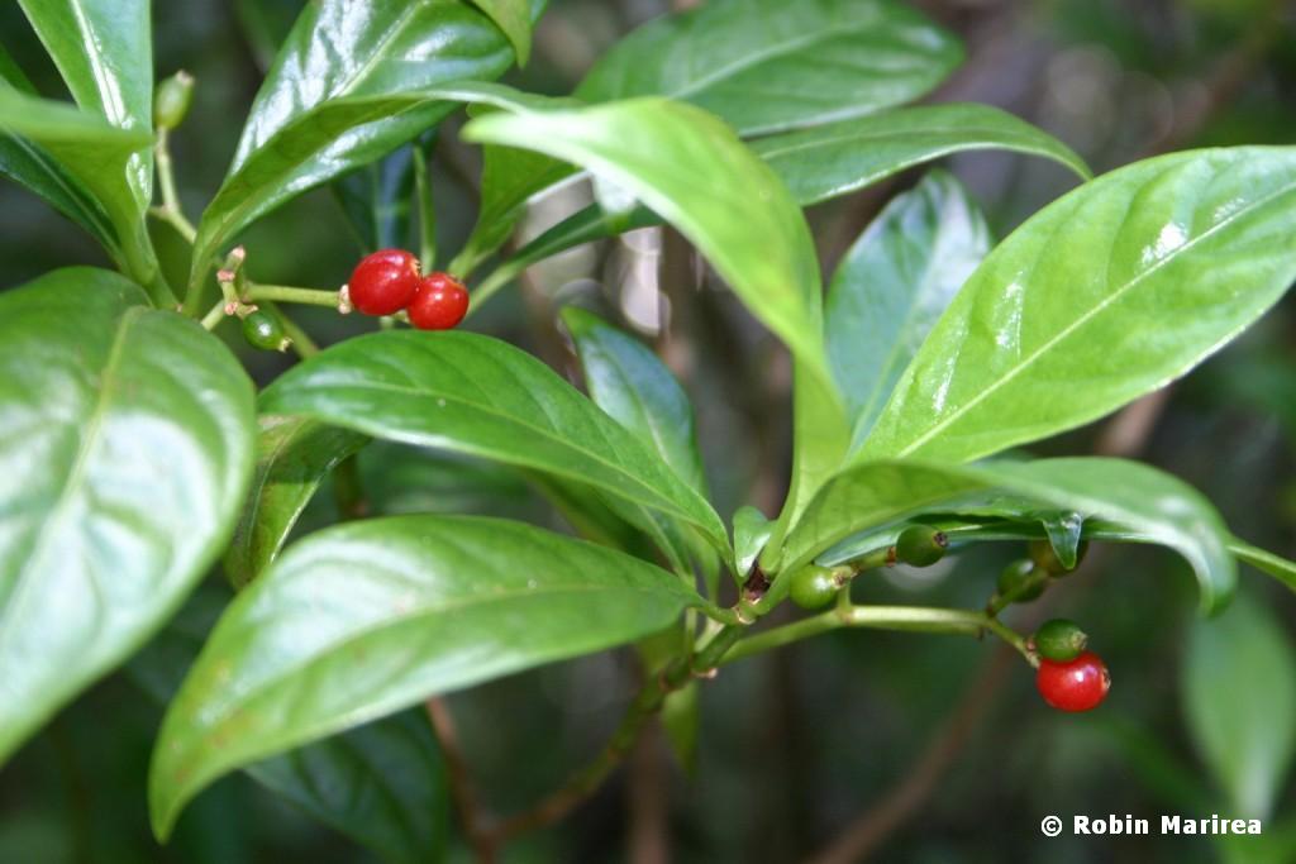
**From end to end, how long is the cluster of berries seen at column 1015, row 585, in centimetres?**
Around 4.4 cm, longest side.

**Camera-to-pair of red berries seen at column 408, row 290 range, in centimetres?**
Maybe 24.9 cm.

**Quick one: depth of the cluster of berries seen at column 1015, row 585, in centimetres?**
Somewhere near 26.4 cm.

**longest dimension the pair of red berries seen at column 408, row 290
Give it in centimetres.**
It's about 1.6 cm long.

